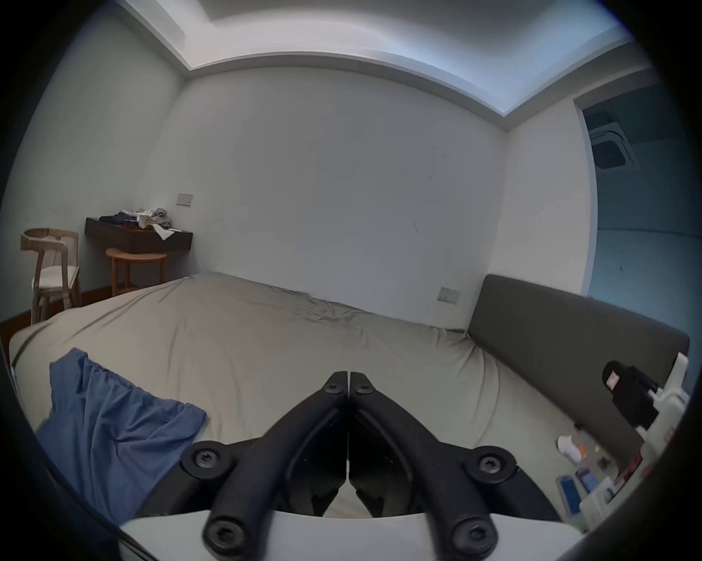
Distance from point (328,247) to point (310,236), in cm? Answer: approximately 14.4 cm
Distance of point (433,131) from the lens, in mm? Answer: approximately 1256 mm
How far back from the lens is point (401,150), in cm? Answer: approximately 128.4 cm
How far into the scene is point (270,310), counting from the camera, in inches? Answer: approximately 39.1 in
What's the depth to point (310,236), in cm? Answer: approximately 137.1 cm
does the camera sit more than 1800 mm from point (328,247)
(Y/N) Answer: N
